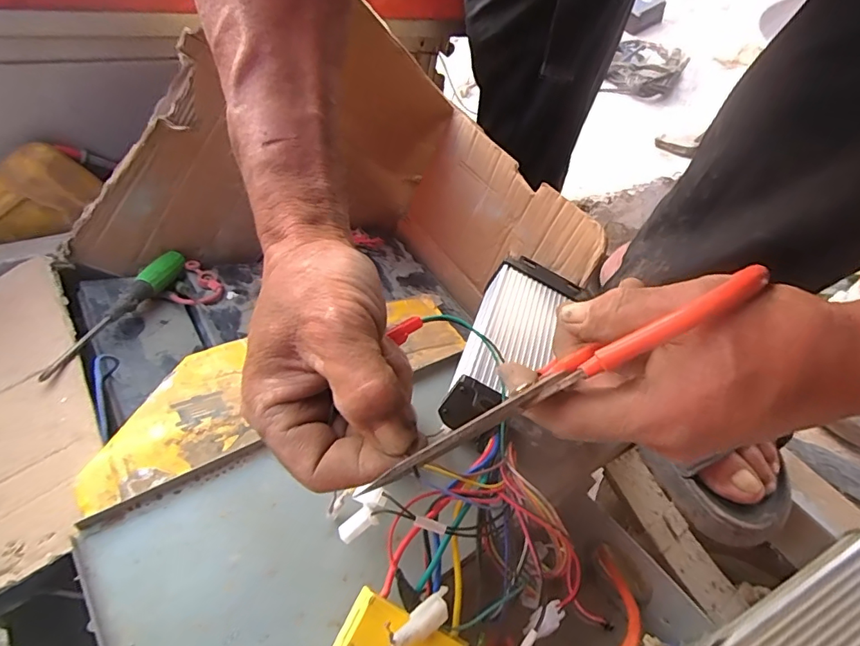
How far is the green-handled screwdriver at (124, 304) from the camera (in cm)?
39.2
